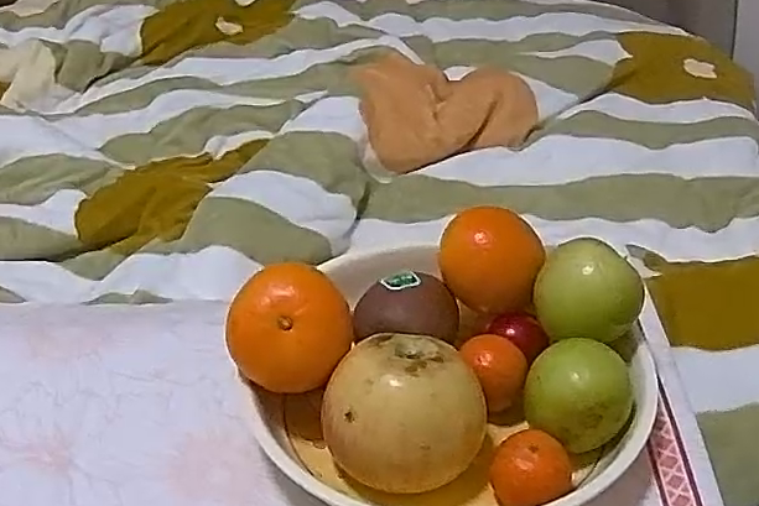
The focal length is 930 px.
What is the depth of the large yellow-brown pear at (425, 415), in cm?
40.3
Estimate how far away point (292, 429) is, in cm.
44.4
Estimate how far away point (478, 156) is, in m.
1.01
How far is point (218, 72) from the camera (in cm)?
115.8
